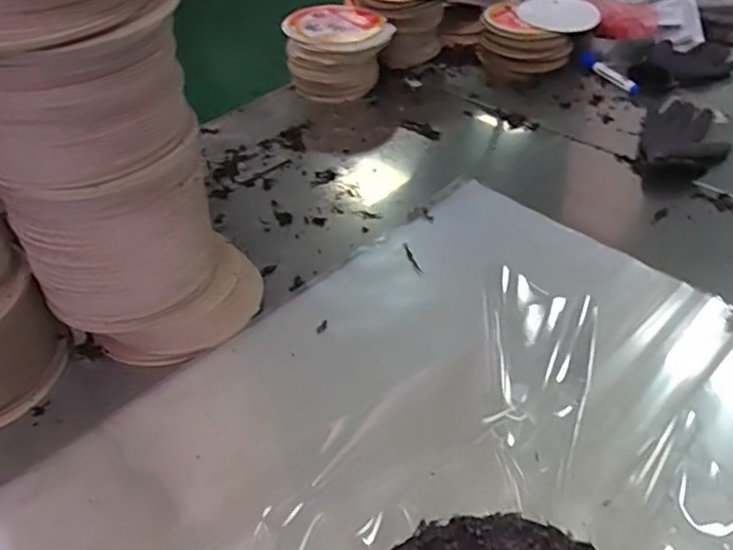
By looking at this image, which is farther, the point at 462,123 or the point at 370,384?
the point at 462,123

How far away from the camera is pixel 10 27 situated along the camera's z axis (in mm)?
379

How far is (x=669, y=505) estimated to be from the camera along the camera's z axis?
473mm

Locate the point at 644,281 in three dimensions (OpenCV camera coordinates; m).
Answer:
(0.301, 0.007, 0.660)

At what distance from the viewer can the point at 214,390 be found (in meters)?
0.59

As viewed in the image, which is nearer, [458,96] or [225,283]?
[225,283]

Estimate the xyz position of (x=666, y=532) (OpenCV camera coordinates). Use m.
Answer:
(0.225, 0.193, 0.457)

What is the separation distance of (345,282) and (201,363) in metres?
0.17

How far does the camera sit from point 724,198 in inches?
30.52

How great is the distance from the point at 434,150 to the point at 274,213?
0.25m

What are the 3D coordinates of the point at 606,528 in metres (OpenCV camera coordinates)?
(0.178, 0.188, 0.454)

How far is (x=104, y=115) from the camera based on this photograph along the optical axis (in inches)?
17.22

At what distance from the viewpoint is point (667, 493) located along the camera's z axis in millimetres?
481

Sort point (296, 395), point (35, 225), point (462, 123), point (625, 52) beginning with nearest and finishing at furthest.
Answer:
point (35, 225), point (296, 395), point (462, 123), point (625, 52)

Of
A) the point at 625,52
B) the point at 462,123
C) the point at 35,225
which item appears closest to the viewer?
the point at 35,225

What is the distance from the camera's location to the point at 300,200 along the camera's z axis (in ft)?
2.65

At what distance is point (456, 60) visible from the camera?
1078mm

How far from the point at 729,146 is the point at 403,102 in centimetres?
48.1

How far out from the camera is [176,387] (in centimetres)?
59.7

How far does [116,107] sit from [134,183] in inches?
2.47

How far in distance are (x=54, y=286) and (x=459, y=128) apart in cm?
59.4

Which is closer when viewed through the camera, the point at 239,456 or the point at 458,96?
the point at 239,456
